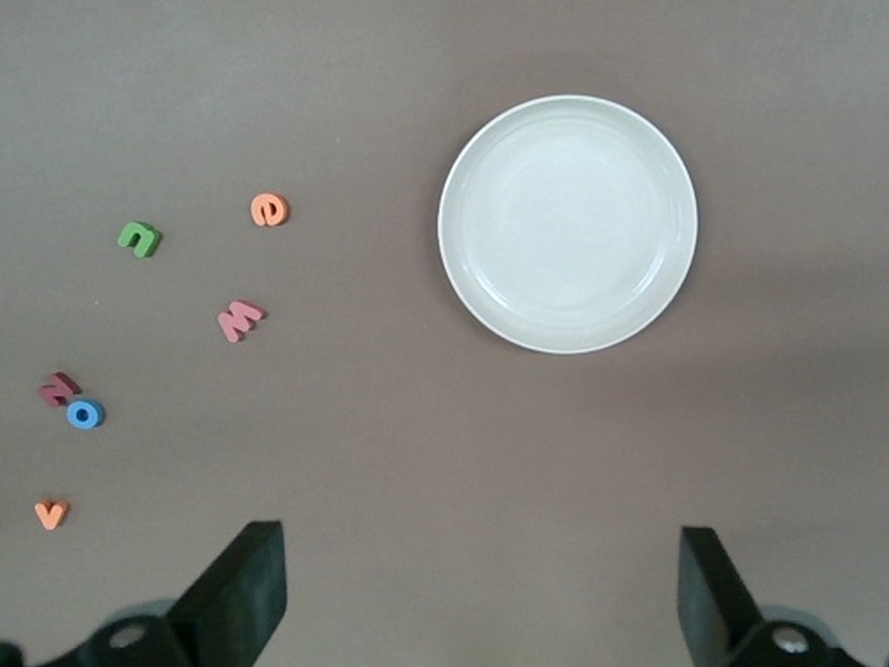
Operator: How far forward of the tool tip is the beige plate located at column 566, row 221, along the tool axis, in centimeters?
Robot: about 38.0 centimeters
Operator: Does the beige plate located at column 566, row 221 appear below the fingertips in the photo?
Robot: no
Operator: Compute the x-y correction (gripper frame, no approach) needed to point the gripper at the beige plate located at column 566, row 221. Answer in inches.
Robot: 1.6 inches right and 3.0 inches up
